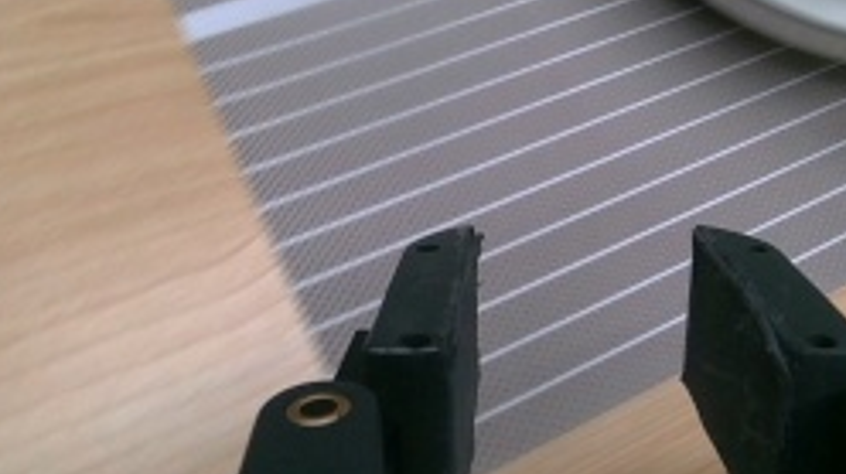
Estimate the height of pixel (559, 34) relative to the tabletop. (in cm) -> 0.0 cm
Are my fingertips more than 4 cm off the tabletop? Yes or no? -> yes
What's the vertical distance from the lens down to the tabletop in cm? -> 17.8 cm
